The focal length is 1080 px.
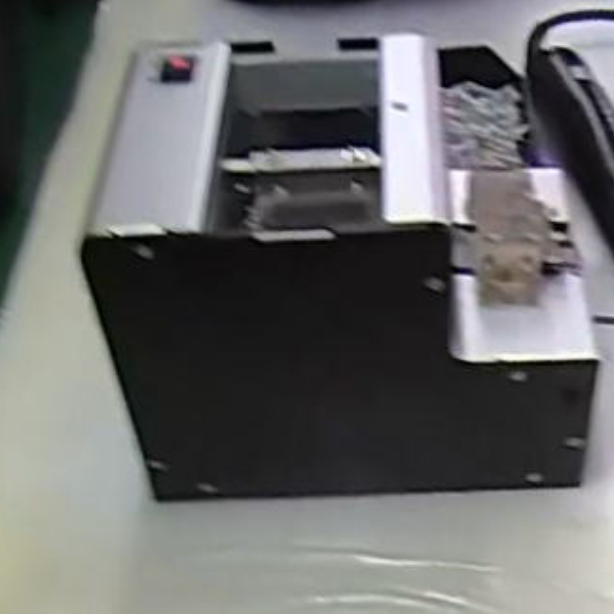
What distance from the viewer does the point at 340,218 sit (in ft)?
1.416

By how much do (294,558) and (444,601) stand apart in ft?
0.204

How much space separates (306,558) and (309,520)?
19 mm

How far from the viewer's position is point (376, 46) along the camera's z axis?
443 millimetres

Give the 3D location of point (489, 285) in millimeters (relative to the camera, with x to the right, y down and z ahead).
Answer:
(71, -8, 419)

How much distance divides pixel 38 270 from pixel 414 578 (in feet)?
0.802

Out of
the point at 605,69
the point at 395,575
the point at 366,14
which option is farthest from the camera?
the point at 366,14

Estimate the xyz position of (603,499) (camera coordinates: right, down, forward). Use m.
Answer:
(0.121, 0.078, 0.430)

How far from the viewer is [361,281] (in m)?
0.371

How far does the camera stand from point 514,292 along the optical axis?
420 millimetres

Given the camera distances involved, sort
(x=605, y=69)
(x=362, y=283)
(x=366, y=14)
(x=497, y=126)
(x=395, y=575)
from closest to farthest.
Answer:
(x=362, y=283) < (x=395, y=575) < (x=497, y=126) < (x=605, y=69) < (x=366, y=14)

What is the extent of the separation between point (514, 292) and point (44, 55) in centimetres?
53.3

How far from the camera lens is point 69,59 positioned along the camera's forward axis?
88.7cm

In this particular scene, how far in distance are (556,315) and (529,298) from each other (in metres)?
0.013

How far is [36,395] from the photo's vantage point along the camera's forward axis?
1.620ft

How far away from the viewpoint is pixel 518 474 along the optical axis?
17.18 inches

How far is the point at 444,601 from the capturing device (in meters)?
0.405

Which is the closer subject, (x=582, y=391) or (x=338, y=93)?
(x=582, y=391)

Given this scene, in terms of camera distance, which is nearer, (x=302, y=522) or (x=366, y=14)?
(x=302, y=522)

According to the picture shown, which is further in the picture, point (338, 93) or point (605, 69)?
point (605, 69)

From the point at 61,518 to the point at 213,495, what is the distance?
62 mm

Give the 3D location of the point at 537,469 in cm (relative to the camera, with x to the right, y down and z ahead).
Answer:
(9.4, 6.6, 43.4)

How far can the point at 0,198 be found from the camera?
0.679 metres
